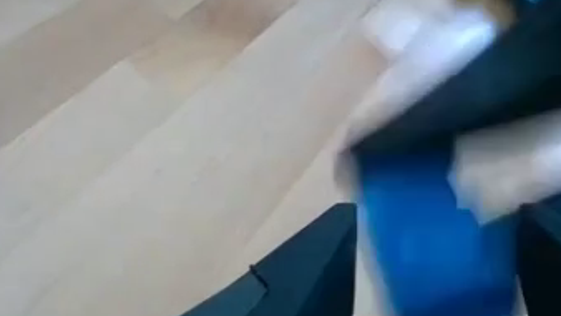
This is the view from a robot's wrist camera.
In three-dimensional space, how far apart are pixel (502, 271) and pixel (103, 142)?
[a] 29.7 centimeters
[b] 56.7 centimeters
[a]
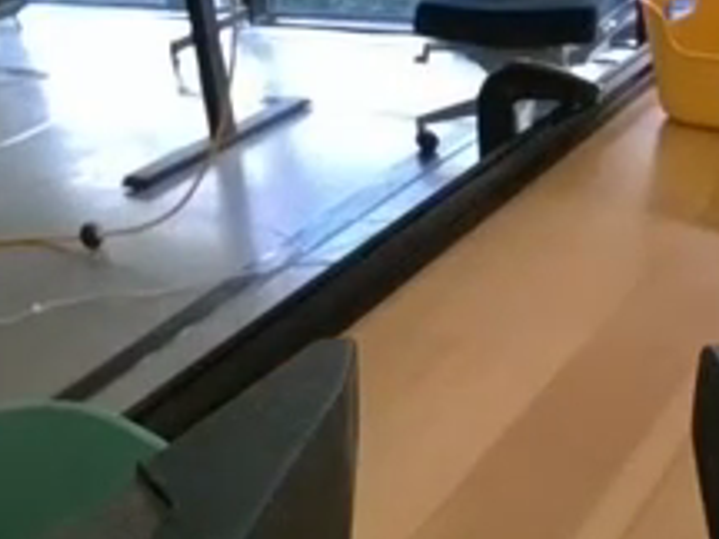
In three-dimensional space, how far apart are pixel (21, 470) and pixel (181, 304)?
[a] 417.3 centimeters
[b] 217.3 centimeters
[b]
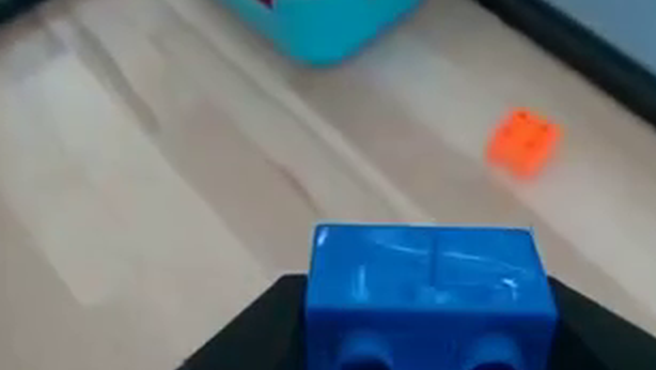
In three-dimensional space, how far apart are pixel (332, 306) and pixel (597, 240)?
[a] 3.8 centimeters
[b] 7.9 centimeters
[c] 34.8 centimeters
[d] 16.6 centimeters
[c]
